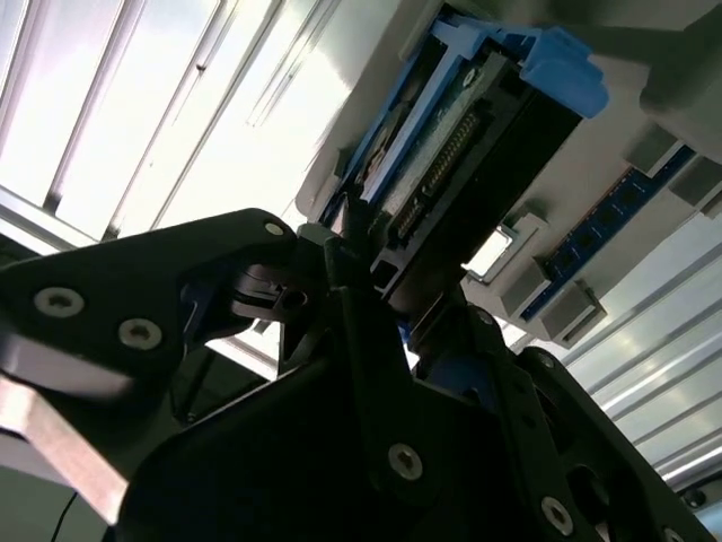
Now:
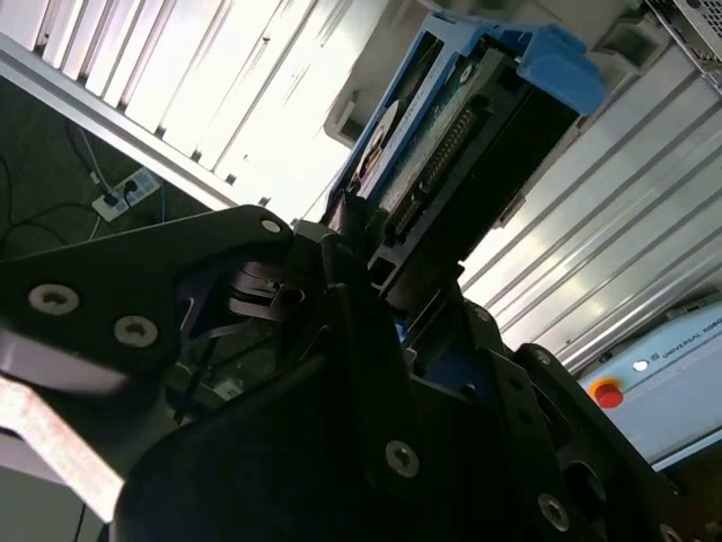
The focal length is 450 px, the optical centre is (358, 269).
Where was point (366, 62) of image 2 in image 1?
[360, 106]
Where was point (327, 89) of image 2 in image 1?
[300, 146]
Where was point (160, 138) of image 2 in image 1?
[53, 212]
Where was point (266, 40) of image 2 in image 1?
[202, 69]
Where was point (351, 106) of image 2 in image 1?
[337, 174]
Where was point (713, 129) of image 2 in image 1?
out of view
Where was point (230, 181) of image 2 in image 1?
hidden
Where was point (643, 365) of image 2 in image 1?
out of view
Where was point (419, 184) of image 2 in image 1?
moved
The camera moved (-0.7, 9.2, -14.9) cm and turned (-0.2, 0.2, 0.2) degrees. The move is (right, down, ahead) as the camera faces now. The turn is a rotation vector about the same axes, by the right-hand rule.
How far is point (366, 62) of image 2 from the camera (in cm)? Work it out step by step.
In image 1: (360, 106)
Lens distortion: small
Corrected for the turn = (360, 106) rotated by (0.2, -0.2, -0.2) degrees = (358, 104)
Shift in y = 104 - 62 = 42 px
Pixels from centre = 104 - 269 = -165 px
Depth = (focal length × move down - pixels from centre × move ahead) / shift = (450 × 9.2 - (-165) × (-14.9)) / 42 = (4140 - 2458.5) / 42 = 1681.5 / 42 = 40.0 cm
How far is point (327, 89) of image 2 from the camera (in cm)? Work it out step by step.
In image 1: (300, 146)
Lens distortion: small
Corrected for the turn = (300, 146) rotated by (0.2, -0.2, -0.2) degrees = (298, 144)
Shift in y = 144 - 89 = 55 px
Pixels from centre = 144 - 269 = -125 px
Depth = (focal length × move down - pixels from centre × move ahead) / shift = (450 × 9.2 - (-125) × (-14.9)) / 55 = (4140 - 1862.5) / 55 = 2277.5 / 55 = 41.4 cm
